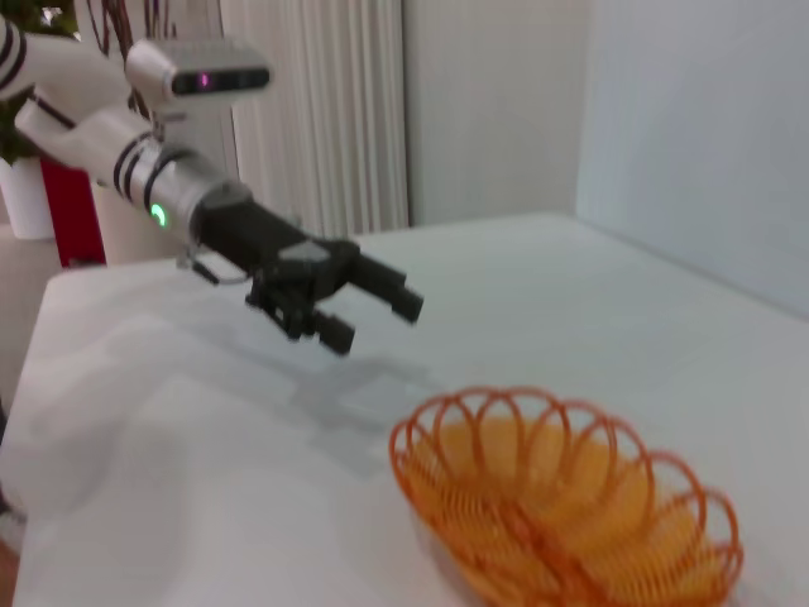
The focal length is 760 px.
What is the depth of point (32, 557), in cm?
38.0
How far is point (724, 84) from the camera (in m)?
0.665
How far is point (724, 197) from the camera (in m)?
0.685
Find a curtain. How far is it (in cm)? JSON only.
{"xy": [330, 114], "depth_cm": 159.5}
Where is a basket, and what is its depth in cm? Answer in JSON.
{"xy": [563, 500], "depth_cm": 38.9}
